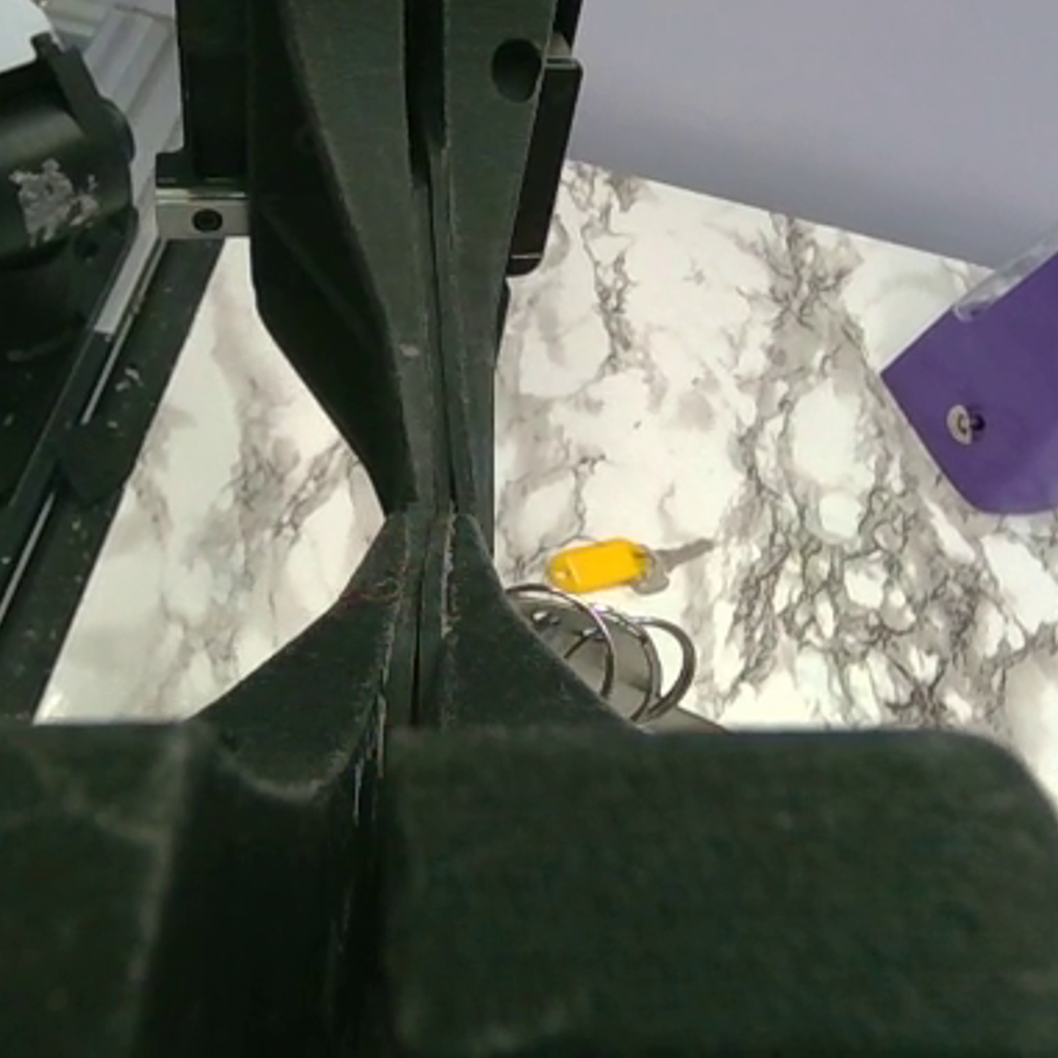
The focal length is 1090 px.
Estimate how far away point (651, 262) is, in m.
0.673
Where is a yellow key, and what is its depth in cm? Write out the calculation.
Position in the image: (603, 565)
Edges: (547, 576), (654, 556)
Span in the image = sqrt((654 - 547)^2 + (576 - 556)^2) = 109 px
Real span ≈ 5.4 cm
Distance = focal length * real span / span in the image = 1090 * 5.4 / 109 = 54.0 cm
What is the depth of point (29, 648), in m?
0.435
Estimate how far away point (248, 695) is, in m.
0.087
